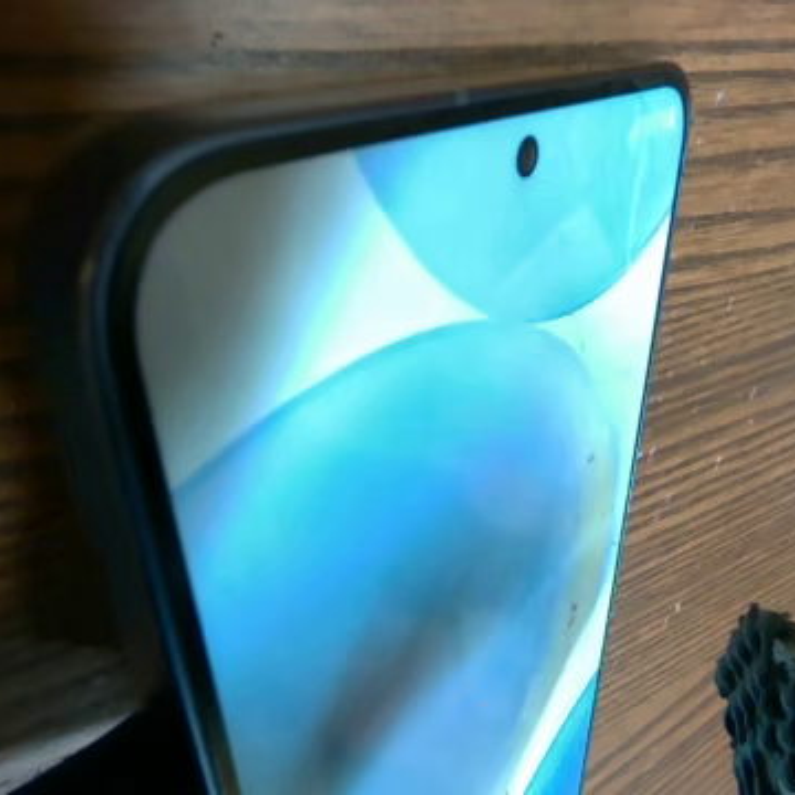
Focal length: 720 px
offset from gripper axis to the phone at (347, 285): 11 millimeters to the left; 54 millimeters up
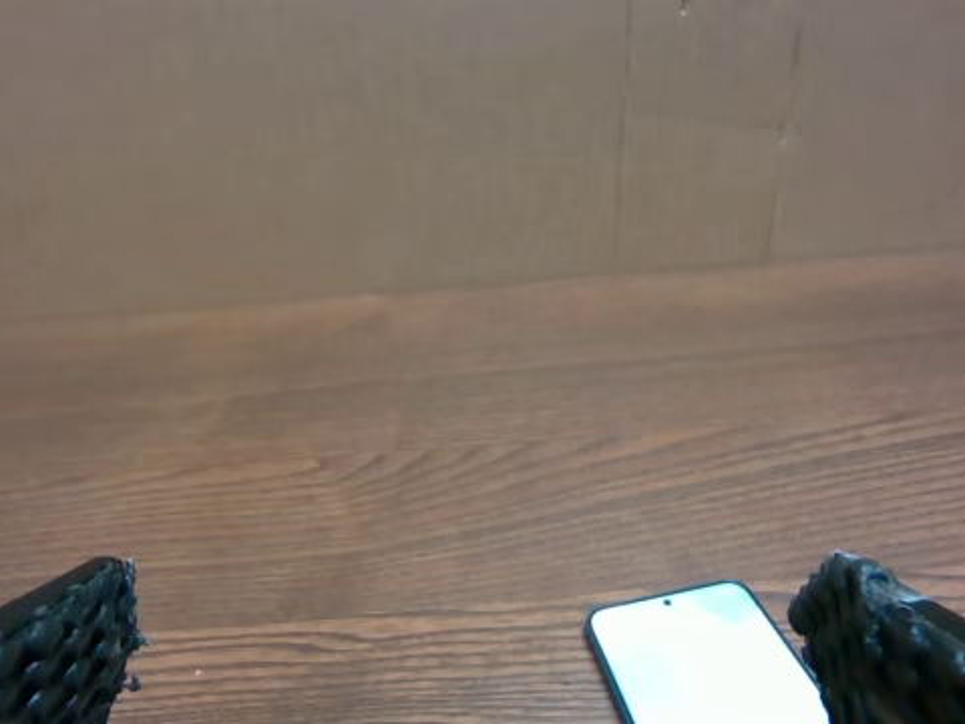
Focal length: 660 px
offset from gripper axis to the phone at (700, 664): 101 millimeters to the right; 151 millimeters down
